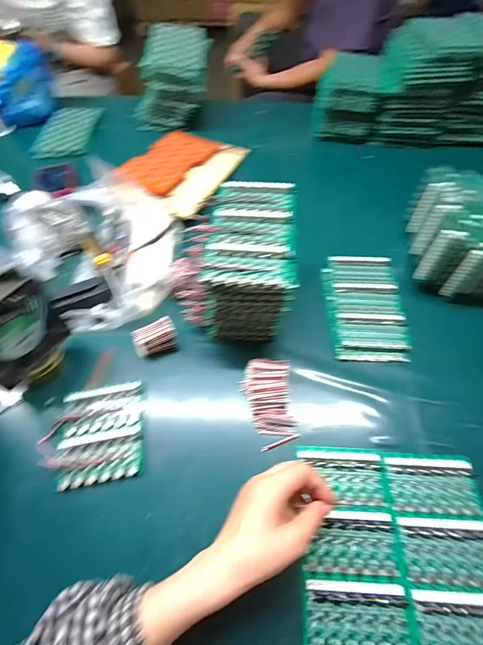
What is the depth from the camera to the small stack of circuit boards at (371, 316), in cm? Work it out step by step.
Edge pixels: (356, 256), (375, 362)
Physical span across the view: about 17.8 cm
Span in pixels = sqrt((375 - 356)^2 + (362 - 256)^2) = 108 px
Focal length: about 320 px
Distance = focal length * physical span / span in pixels = 320 * 17.8 / 108 = 52.7 cm
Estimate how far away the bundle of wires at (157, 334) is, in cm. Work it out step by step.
Edge pixels: (133, 344), (176, 331)
Physical span across the view: about 7.0 cm
Span in pixels = sqrt((176 - 133)^2 + (344 - 331)^2) = 45 px
Distance = focal length * physical span / span in pixels = 320 * 7.0 / 45 = 49.8 cm
